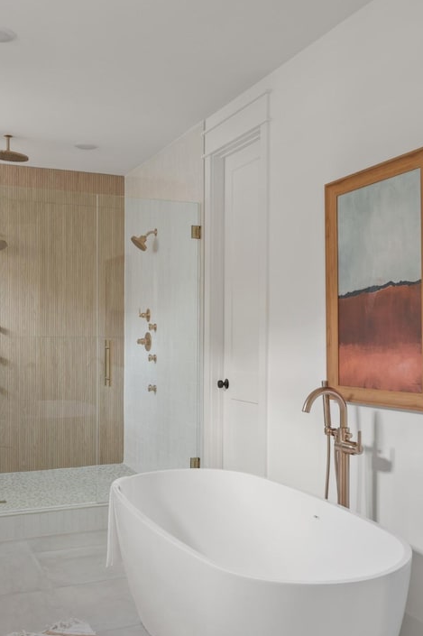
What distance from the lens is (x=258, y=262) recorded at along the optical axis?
3943mm

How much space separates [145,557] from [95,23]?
2281 millimetres

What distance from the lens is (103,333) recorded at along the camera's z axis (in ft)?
14.5

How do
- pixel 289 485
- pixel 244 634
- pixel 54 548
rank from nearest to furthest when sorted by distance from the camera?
pixel 244 634, pixel 289 485, pixel 54 548

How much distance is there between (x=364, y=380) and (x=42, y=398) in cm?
218

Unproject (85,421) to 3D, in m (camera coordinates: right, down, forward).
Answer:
(-0.79, 0.65, 4.35)

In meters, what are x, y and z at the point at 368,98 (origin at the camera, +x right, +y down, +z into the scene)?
(0.66, -0.92, 2.92)

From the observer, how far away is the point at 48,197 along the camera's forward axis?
428 centimetres

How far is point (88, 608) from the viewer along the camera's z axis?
305cm

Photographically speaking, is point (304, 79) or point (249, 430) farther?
point (249, 430)

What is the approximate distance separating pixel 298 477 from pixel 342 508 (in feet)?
2.73

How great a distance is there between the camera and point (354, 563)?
2442 mm

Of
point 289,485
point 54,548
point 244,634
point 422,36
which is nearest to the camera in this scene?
point 244,634

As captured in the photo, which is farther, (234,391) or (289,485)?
(234,391)

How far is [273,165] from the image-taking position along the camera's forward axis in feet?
12.1

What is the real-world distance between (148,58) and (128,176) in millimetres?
2356

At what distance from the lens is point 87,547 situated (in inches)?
156

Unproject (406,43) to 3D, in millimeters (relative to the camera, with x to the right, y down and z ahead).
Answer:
(758, -1066, 2697)

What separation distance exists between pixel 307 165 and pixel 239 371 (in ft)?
4.47

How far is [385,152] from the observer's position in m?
2.82

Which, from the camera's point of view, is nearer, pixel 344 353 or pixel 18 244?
pixel 344 353

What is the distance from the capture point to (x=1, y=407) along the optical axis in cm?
416

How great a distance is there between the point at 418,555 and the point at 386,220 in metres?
1.30
